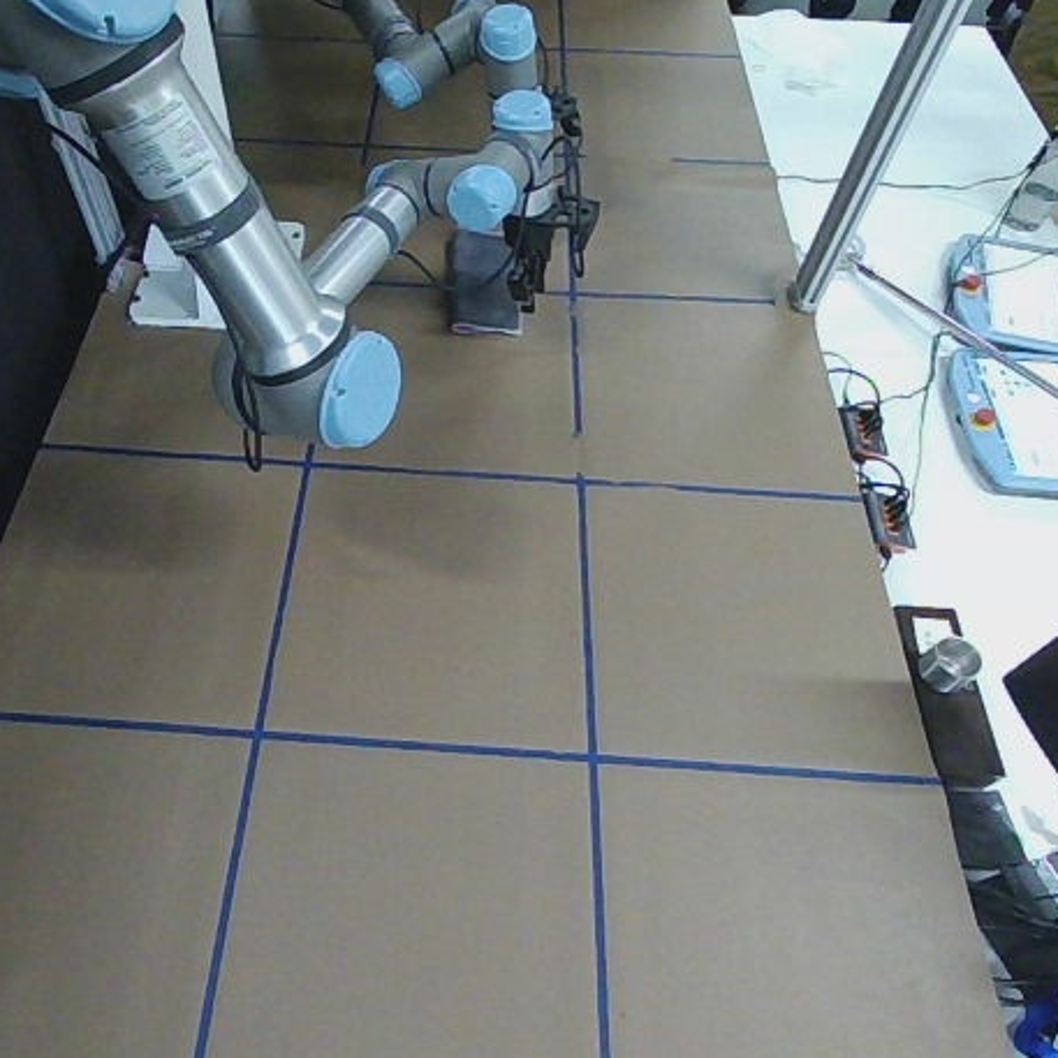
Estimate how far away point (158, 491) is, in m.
1.231
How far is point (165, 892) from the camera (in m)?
0.924
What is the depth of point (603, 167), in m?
1.688
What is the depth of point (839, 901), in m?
0.918
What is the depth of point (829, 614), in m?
1.115
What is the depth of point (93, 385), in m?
1.344
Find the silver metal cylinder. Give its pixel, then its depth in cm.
(950, 665), 109.3 cm
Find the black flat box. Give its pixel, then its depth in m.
(957, 728), 1.066 m
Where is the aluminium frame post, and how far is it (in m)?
(899, 105), 1.130 m
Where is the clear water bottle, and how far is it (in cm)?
(1036, 207), 162.8 cm
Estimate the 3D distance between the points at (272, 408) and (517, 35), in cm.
72.0
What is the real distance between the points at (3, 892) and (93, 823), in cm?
11.0
